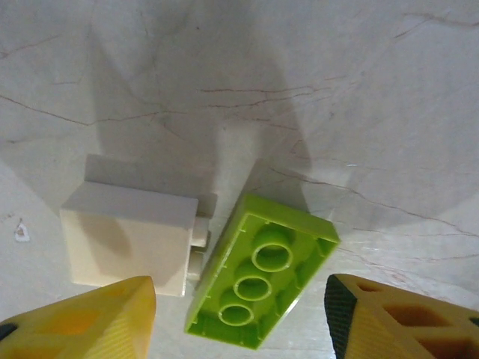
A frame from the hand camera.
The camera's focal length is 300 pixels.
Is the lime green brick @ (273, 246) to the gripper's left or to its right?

right

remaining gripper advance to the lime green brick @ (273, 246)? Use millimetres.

11

